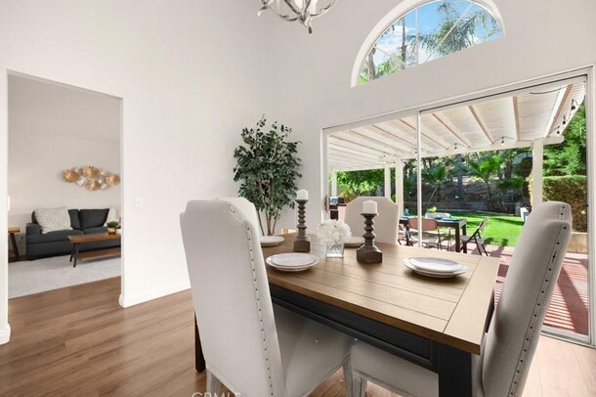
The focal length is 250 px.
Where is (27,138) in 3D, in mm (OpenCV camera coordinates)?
(-5220, -1160, 4900)

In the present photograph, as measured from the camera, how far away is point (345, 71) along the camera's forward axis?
321 centimetres

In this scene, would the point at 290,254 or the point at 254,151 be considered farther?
the point at 254,151

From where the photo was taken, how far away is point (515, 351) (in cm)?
71

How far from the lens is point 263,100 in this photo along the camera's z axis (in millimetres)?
4025

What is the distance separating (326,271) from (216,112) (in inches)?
116

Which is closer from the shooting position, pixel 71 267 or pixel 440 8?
pixel 440 8

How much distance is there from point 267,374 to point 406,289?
1.88ft

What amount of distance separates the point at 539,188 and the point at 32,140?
7.85 metres

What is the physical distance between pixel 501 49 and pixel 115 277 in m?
4.99

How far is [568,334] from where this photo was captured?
78.0 inches

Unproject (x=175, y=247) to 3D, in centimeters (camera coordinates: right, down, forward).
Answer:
(-146, 59, 302)

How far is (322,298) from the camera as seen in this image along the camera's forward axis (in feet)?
3.05

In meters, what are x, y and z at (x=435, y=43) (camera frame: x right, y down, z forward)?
(1.45, -1.64, 2.70)

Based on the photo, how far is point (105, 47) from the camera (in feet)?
8.23

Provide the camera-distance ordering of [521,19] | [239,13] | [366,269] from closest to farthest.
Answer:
[366,269]
[521,19]
[239,13]

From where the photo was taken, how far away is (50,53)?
2192 mm

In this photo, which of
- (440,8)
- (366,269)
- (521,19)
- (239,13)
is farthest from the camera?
(239,13)

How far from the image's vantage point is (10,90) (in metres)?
4.52

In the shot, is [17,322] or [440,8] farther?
[440,8]

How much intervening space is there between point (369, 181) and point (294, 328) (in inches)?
94.9

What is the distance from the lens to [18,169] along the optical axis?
4.74 meters

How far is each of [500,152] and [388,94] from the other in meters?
1.24
